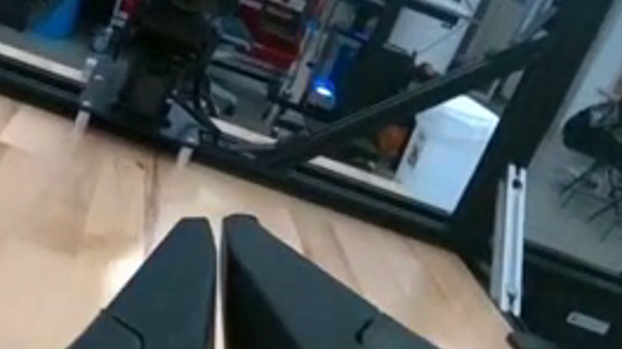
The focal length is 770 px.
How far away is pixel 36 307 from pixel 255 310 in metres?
0.377

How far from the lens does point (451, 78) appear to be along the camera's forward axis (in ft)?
2.533

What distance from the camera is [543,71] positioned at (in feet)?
2.586

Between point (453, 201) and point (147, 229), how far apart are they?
0.426 m

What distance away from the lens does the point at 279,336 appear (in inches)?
3.00

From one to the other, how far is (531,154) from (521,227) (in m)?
0.073

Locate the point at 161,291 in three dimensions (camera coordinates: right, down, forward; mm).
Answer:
(-16, 12, 79)

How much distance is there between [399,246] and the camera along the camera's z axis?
0.789 m

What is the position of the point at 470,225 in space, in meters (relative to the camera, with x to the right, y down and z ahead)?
(0.157, 0.050, 0.839)

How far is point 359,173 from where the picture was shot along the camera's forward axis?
88.1 centimetres

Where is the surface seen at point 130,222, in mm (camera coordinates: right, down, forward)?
(-139, 37, 576)

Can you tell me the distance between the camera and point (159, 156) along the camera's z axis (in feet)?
2.397

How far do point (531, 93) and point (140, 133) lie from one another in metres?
0.383

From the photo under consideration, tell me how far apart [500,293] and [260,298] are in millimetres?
704

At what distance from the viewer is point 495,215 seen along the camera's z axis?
0.806m

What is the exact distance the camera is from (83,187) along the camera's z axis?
596 millimetres

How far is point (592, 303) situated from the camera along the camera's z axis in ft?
2.758
